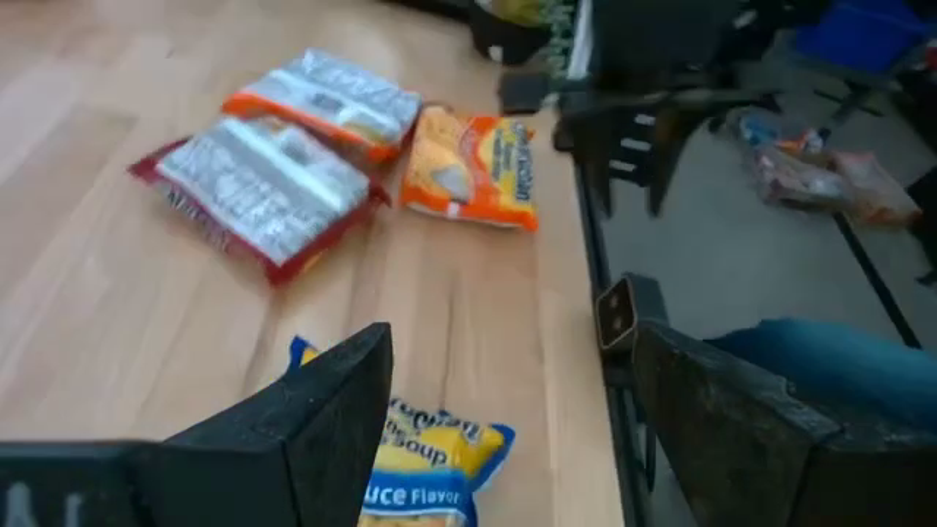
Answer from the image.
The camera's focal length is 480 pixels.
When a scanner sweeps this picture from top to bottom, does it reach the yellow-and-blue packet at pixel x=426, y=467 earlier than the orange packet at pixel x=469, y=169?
No
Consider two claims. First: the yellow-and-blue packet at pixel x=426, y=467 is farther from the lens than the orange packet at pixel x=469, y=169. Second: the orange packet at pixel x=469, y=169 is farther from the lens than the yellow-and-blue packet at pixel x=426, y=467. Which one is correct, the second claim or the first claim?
The second claim
